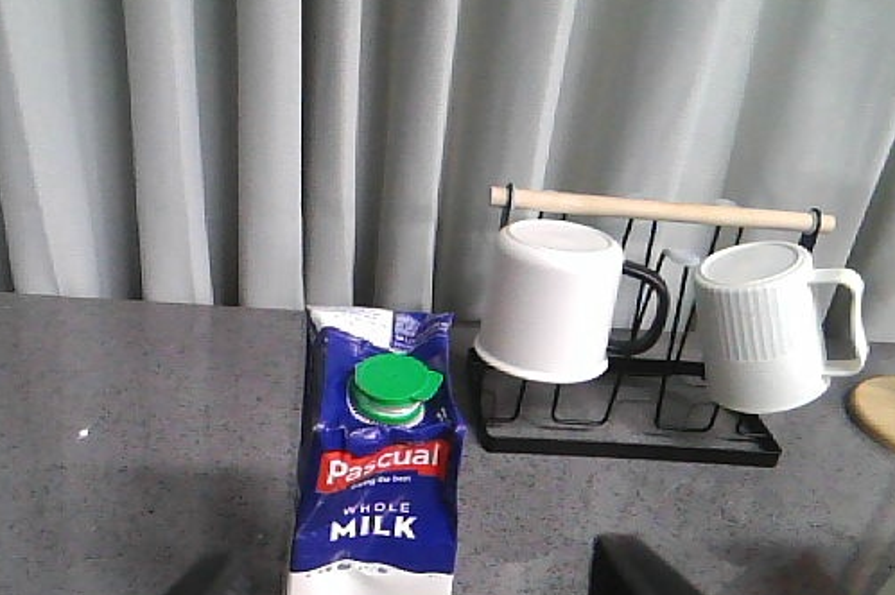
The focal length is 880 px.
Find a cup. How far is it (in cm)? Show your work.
Location: (759, 332)
Endpoints: (775, 240), (789, 406)
Apparent span = √((789 - 775)² + (406 - 240)²) = 167 px
True span ≈ 11.4 cm
Distance from the camera = focal length · true span / apparent span = 880 · 11.4 / 167 = 60.1 cm
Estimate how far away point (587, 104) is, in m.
0.758
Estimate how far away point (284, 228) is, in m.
0.755
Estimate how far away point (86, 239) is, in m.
0.757
